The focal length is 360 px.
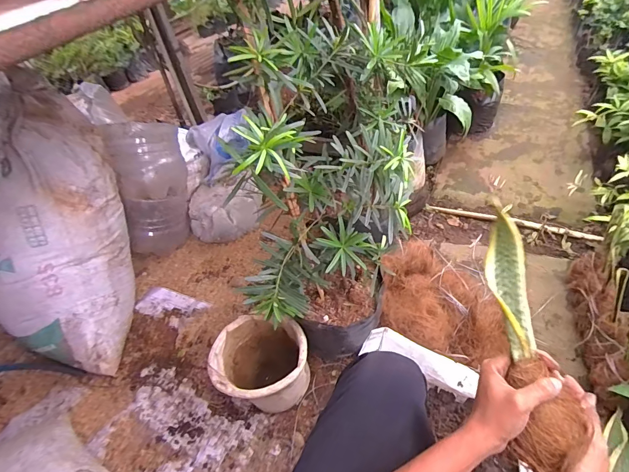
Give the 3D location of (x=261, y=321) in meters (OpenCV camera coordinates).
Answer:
(-0.132, 0.223, 0.948)

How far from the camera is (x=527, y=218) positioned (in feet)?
3.90

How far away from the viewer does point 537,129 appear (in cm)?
146.8

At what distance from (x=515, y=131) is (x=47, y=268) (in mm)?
1712

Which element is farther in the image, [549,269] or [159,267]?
[159,267]

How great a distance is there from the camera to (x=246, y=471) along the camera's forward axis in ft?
2.63

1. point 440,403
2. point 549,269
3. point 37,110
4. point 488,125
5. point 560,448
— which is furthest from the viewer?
point 488,125

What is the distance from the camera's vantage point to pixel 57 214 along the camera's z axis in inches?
36.00

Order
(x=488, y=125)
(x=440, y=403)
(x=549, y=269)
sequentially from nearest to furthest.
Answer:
1. (x=440, y=403)
2. (x=549, y=269)
3. (x=488, y=125)

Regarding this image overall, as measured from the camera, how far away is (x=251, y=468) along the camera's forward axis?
2.644 feet

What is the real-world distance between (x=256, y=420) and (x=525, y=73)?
207.9 centimetres

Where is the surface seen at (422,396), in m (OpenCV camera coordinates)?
(0.151, 0.222, 0.485)

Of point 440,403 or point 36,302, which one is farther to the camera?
point 36,302

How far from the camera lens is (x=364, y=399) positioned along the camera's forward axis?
482mm

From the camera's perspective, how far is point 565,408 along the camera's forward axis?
1.241 ft

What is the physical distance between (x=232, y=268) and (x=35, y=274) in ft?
1.73

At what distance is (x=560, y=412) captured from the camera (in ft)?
1.24

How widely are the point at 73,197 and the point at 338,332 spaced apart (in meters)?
0.74

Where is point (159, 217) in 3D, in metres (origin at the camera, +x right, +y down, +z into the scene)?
(-0.522, -0.063, 1.278)

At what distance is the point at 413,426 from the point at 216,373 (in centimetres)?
50.7

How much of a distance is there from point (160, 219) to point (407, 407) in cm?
107.6

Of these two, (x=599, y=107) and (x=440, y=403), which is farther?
(x=599, y=107)

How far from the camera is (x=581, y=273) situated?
0.90 m
